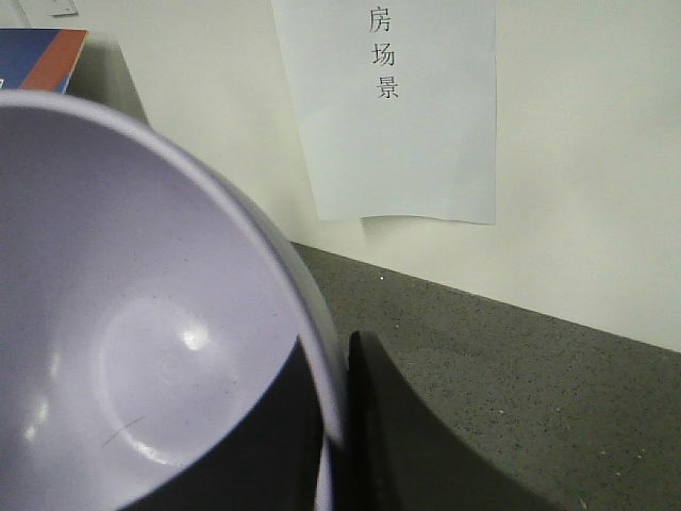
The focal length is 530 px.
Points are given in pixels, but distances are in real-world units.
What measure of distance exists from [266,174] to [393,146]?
0.878 feet

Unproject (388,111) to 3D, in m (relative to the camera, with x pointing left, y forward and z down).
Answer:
(-0.049, 0.531, -0.130)

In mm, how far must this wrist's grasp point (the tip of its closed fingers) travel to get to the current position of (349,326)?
537

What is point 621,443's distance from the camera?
46.4 cm

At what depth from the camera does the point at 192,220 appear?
138 mm

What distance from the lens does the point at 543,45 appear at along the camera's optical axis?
1.420 feet

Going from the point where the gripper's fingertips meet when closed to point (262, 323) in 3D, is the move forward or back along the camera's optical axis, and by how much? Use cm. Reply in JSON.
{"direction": "forward", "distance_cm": 2.4}

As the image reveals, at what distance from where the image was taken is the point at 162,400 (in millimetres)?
154

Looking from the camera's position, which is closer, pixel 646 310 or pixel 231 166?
pixel 646 310

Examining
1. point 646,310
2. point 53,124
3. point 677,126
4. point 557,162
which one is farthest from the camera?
point 646,310

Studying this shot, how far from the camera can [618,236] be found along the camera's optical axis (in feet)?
1.62

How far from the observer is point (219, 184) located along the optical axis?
96 millimetres

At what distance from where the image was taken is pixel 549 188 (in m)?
0.51

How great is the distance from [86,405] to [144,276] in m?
0.04

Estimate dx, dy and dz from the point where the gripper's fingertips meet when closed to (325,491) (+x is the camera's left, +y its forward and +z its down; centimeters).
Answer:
(0.3, -3.2, 1.2)

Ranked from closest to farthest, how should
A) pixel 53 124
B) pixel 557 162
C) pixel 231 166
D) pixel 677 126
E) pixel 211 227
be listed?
1. pixel 53 124
2. pixel 211 227
3. pixel 677 126
4. pixel 557 162
5. pixel 231 166

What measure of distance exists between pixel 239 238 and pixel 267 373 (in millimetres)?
39

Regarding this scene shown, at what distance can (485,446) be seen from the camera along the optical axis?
1.605 ft

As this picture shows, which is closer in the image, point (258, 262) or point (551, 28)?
point (258, 262)

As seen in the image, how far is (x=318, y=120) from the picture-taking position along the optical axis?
557 mm

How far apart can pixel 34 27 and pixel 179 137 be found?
0.32 m

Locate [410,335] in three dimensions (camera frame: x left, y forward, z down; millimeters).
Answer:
(-83, 618, 114)

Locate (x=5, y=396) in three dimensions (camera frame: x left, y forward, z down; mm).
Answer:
(93, 147, 44)

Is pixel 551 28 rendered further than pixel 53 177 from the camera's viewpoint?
Yes

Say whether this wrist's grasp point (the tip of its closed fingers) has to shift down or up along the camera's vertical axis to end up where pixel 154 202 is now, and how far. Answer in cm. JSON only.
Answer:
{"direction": "up", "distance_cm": 4.0}

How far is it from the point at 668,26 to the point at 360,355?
0.40 m

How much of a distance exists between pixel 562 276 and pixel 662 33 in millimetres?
259
